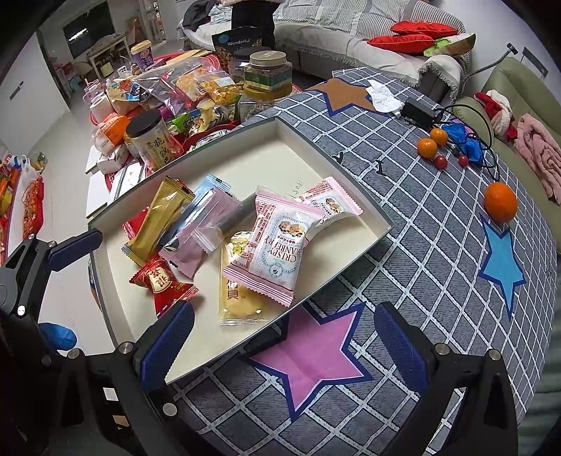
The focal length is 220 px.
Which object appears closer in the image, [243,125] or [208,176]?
[208,176]

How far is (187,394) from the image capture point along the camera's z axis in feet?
0.488

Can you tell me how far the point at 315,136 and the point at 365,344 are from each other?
0.269 m

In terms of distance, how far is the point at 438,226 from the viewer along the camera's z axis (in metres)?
0.227

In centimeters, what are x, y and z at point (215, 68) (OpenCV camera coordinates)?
(-20.6, -52.7, 48.9)

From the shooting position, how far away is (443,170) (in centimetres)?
27.0

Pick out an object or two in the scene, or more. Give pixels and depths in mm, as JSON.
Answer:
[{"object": "red candy packet", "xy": [163, 284], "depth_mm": 161}, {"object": "gold bar", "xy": [160, 218], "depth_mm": 187}, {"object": "pink cranberry packet", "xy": [277, 242], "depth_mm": 155}, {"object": "yellow packet", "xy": [238, 298], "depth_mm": 174}]

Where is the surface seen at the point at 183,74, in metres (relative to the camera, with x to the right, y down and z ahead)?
(-0.287, -0.476, 0.440)

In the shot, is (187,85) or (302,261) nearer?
(302,261)

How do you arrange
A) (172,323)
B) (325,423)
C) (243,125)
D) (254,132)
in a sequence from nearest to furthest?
(172,323) < (325,423) < (254,132) < (243,125)

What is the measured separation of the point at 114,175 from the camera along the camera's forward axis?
1.646ft

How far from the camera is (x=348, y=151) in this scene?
0.271 meters

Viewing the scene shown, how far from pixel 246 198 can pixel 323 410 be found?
23.1 centimetres

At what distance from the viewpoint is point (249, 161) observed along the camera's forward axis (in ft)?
0.843

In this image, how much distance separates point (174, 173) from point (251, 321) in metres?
0.186

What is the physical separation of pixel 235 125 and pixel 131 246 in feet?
1.414

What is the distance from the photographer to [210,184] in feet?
0.722

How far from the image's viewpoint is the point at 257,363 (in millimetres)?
168
